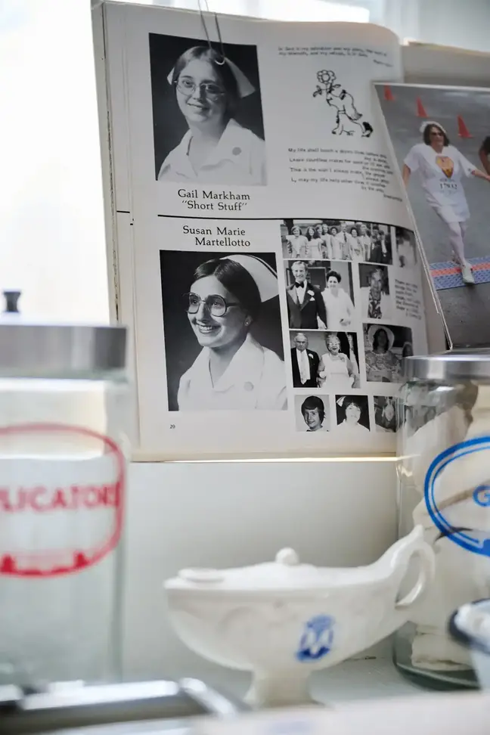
Q: Tell me the width of the photo collage seen at (344, 320) in the real world.
1: 7.4 centimeters
2: 3.7 centimeters
A: 1
Q: How long is it, the photo collage seen at (344, 320)?
1: 19.4 centimeters
2: 8.8 centimeters
3: 13.0 centimeters
A: 3
Q: The black and white portrait photo seen at (222, 332): how wide?
1: 0.7 centimeters
2: 1.5 centimeters
3: 7.0 centimeters
4: 3.2 centimeters
A: 3
